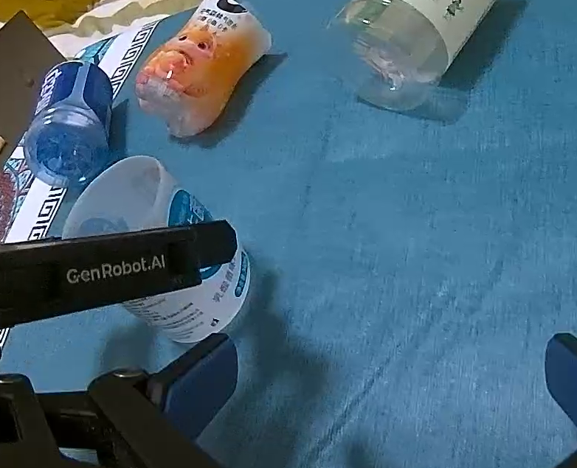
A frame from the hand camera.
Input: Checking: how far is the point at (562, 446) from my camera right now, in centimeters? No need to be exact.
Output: Depth: 17 centimeters.
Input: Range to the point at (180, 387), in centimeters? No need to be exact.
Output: 11 centimeters or so.
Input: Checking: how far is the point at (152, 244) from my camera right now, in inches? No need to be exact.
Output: Roughly 6 inches from the viewpoint.
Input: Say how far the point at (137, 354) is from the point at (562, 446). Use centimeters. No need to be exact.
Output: Approximately 22 centimeters.
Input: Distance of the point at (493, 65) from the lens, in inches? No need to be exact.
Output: Looks like 11 inches.
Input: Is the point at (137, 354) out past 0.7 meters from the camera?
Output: no
